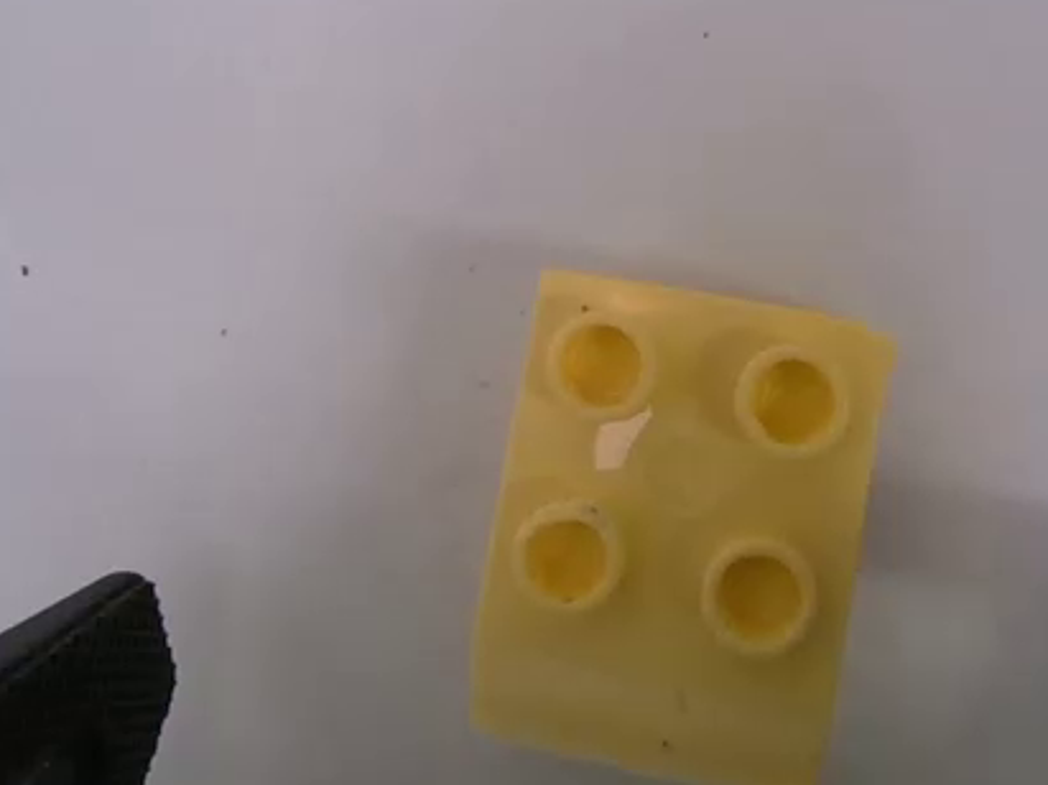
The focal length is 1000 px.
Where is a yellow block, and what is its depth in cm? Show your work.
Position in the image: (692, 439)
Opposite edges: (637, 771), (718, 296)
Size in pixels = sqrt((718 - 637)**2 + (771 - 296)**2) = 482 px
Actual size ~ 4.2 cm
Depth = focal length * actual size / size in pixels = 1000 * 4.2 / 482 = 8.7 cm
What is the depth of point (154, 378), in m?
0.114
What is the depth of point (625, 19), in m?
0.112
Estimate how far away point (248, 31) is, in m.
0.117
